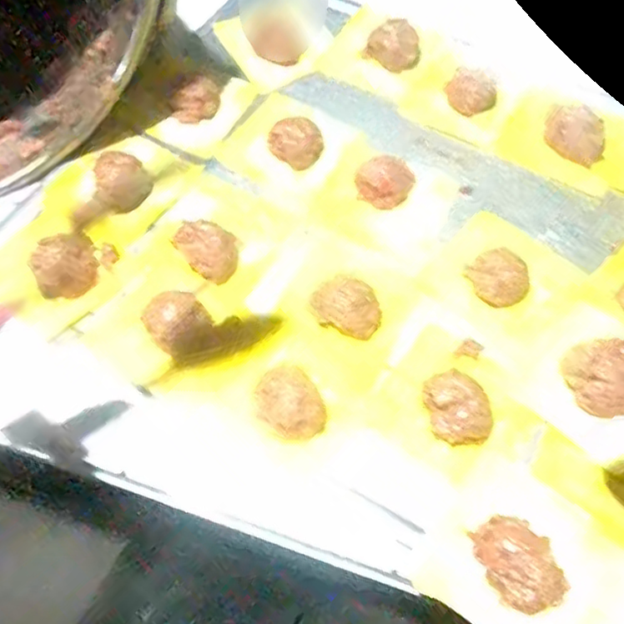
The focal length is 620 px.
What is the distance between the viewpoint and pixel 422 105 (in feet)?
1.425

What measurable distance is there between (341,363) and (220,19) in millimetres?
301

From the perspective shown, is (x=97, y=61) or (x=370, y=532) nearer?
(x=370, y=532)

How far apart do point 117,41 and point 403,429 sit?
0.288m

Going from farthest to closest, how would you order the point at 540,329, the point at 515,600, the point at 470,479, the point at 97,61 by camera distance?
the point at 97,61 > the point at 540,329 > the point at 470,479 > the point at 515,600

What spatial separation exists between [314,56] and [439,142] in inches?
4.77

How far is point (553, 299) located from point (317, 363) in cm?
14.2

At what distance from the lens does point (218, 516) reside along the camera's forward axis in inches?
12.32

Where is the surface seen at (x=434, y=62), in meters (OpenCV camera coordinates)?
(0.089, -0.182, 0.451)

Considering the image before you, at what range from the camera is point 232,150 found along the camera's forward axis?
41.4 cm

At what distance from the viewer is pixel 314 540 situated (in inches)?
12.18

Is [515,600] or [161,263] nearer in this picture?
[515,600]

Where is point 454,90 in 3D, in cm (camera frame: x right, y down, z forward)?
(9.9, -15.4, 43.0)

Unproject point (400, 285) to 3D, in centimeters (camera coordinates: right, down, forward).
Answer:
(5.2, -1.6, 36.4)

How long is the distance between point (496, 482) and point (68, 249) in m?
0.270

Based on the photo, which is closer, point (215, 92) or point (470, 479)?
point (470, 479)

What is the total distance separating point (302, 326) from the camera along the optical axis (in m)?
0.345

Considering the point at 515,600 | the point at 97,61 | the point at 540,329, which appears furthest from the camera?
the point at 97,61

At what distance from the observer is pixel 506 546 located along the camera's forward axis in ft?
0.952

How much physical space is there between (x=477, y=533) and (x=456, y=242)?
170 millimetres

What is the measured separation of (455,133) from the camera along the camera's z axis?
42.3 centimetres

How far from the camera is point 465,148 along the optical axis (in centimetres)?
41.8

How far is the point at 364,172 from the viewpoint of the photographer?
39.3 cm
